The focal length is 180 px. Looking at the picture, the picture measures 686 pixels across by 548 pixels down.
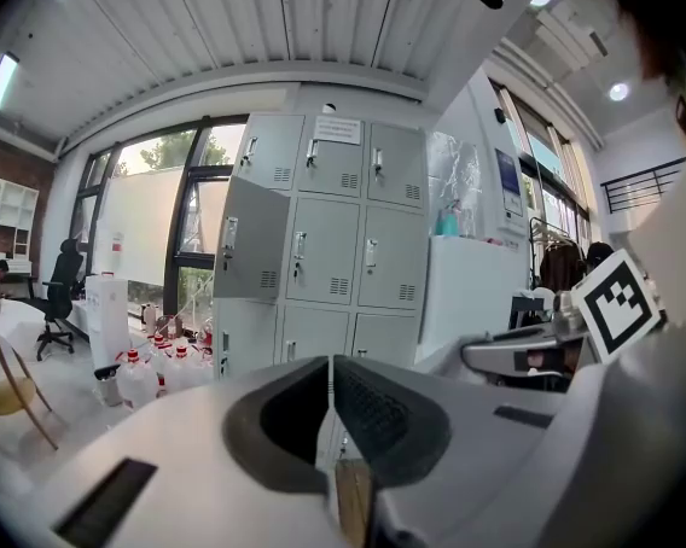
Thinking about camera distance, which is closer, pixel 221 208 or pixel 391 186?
pixel 391 186

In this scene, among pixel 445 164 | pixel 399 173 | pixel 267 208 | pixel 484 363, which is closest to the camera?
pixel 484 363

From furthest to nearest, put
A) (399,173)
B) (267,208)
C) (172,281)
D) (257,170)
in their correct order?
(172,281)
(399,173)
(257,170)
(267,208)

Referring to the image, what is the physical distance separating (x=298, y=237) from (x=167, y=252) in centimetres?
143.4

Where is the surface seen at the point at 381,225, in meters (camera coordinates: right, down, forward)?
(0.164, -0.209, 0.759)

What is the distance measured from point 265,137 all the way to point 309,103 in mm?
942

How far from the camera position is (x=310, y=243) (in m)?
0.719

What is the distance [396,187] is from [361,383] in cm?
85.5

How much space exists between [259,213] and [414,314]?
0.762 meters

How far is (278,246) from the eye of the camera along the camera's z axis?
0.686 metres

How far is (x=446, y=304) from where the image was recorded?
73.5 cm

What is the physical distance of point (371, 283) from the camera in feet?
2.464

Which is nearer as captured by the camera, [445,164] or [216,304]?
[216,304]

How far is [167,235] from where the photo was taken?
1.228 meters

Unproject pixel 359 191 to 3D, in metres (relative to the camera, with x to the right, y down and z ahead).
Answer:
(0.074, -0.358, 0.746)

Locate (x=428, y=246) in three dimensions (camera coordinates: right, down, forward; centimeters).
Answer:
(39.3, -12.4, 80.0)

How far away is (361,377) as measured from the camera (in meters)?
0.083

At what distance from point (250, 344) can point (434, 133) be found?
4.949ft

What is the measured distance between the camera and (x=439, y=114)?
4.432ft

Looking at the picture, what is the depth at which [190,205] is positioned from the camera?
1.299 metres

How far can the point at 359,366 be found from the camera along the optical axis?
0.095 meters

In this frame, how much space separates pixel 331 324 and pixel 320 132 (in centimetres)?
87.5

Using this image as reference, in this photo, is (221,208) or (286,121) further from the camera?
(221,208)
